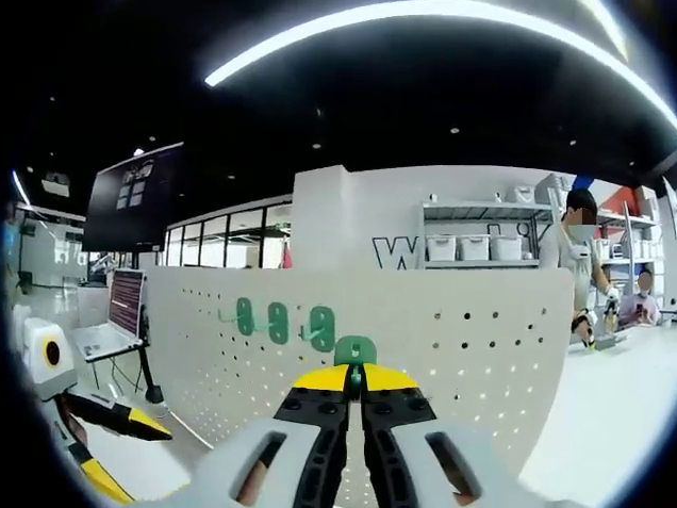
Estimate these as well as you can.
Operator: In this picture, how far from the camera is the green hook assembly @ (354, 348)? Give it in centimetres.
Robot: 12.4
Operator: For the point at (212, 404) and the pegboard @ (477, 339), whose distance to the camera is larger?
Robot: point at (212, 404)
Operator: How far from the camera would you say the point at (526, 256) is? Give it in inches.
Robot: 70.0
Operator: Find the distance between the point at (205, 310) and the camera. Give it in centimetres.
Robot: 27.4
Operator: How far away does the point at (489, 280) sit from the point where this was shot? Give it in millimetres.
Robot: 156
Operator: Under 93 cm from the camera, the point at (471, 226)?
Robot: no
